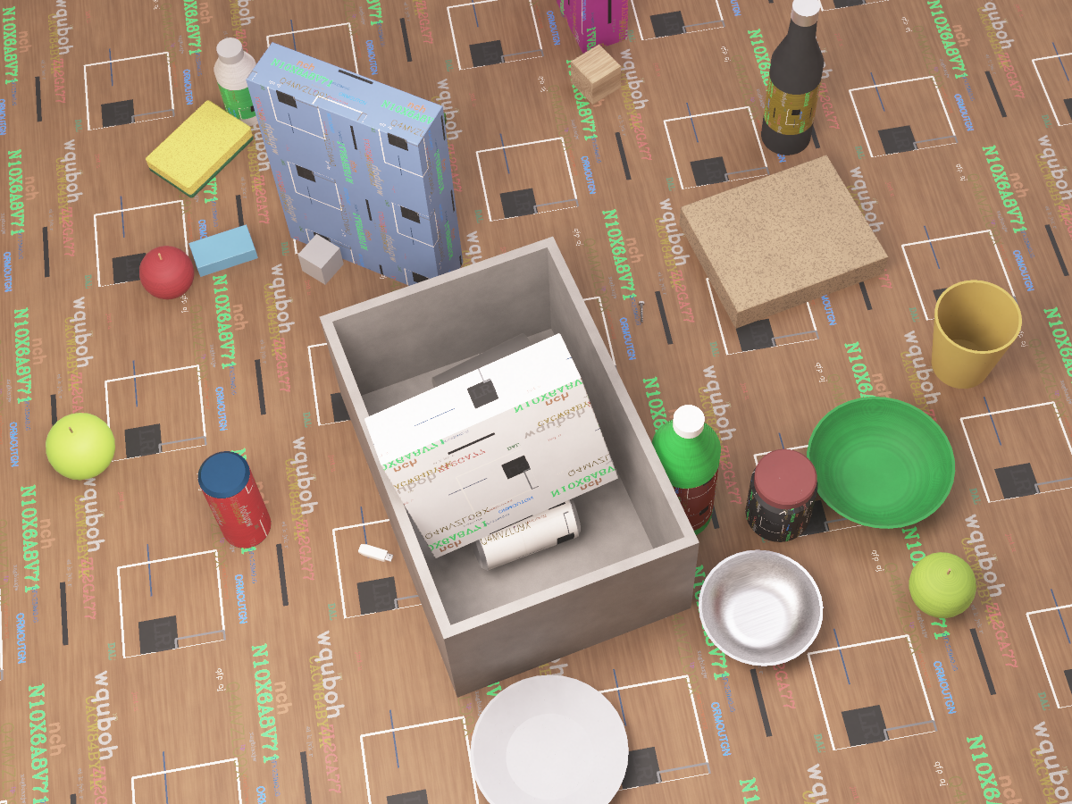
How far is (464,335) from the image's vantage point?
1.882m

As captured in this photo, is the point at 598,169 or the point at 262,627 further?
the point at 598,169

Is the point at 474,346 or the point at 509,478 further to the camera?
the point at 474,346

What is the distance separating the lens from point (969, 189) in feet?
6.614

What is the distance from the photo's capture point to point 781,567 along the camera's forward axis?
1777mm

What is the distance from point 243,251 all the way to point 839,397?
2.312 ft

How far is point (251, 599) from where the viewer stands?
5.901 feet

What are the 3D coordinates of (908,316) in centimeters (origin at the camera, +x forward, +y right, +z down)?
(193.6, 42.4, -9.7)

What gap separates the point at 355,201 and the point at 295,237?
166 mm

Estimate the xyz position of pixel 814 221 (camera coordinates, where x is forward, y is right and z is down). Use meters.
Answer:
(1.958, 0.320, -0.208)

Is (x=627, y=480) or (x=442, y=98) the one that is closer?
(x=627, y=480)

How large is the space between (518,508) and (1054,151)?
2.698 feet

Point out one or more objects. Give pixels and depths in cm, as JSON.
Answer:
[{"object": "cube", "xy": [596, 74], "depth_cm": 206.1}, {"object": "jar", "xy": [782, 495], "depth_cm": 173.1}]

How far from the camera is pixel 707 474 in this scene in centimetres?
169.2

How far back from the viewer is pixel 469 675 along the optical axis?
1.700 m

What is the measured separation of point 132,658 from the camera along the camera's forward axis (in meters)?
1.772

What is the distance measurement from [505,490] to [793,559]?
1.092 feet

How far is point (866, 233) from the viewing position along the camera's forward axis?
194.8cm
